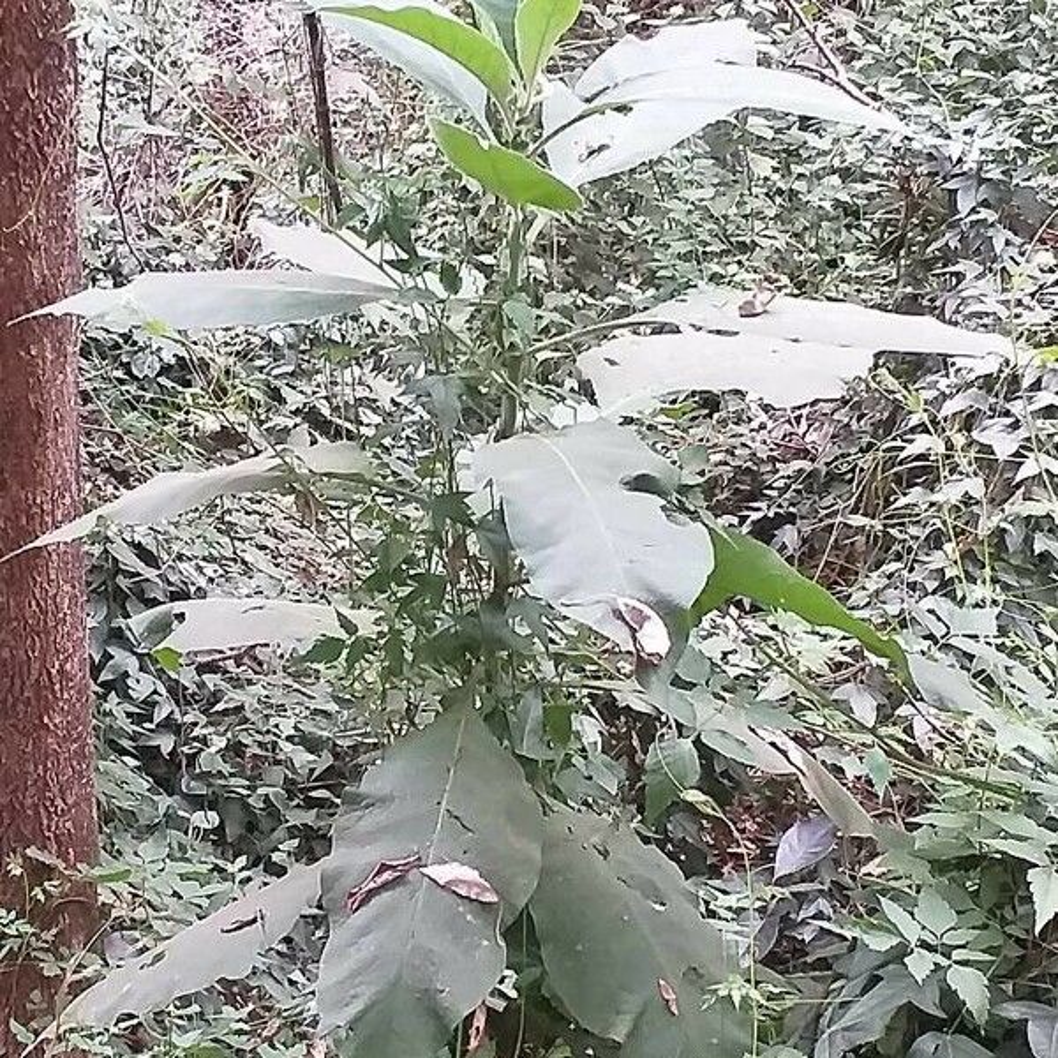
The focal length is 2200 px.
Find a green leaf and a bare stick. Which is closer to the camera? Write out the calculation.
Green leaf: pixel (822, 323), depth ≈ 146.1 cm
Bare stick: pixel (108, 159), depth ≈ 272.7 cm
Depths: 146.1 < 272.7
Answer: green leaf
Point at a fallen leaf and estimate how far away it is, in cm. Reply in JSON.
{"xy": [461, 882], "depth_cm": 130.0}
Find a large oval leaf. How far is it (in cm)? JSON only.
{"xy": [760, 350], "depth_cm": 147.7}
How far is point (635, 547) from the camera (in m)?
1.25
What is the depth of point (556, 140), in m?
1.52
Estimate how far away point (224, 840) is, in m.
2.44
